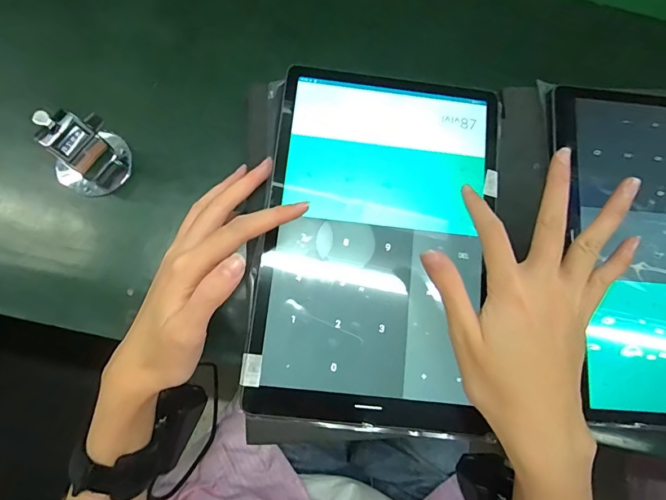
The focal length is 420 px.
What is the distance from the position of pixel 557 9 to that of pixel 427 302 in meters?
0.32

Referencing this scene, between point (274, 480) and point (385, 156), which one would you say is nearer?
point (385, 156)

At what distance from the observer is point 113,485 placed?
0.27 m

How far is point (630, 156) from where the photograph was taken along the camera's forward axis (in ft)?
1.09

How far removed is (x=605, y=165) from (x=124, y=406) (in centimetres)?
38.6

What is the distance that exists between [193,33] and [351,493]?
438 mm

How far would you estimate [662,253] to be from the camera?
321 mm

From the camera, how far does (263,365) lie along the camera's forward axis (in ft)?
0.90

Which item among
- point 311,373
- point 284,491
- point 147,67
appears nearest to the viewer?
point 311,373

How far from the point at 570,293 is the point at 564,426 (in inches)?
3.04

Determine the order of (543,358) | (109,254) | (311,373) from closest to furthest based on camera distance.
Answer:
(543,358)
(311,373)
(109,254)

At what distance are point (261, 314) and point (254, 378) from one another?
0.136 ft

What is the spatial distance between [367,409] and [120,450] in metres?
0.16

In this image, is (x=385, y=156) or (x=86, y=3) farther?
(x=86, y=3)

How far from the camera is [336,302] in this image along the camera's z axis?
11.26 inches

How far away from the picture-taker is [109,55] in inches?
13.59

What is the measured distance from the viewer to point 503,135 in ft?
1.09

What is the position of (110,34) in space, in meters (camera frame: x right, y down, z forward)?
(-0.186, -0.180, 0.347)

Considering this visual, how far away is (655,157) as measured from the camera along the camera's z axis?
0.34 meters

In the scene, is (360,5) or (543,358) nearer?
(543,358)

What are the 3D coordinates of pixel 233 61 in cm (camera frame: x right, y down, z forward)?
(-8.4, -15.9, 35.0)

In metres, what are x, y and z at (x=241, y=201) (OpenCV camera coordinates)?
(-0.064, -0.034, 0.291)

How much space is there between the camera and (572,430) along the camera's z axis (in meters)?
0.23
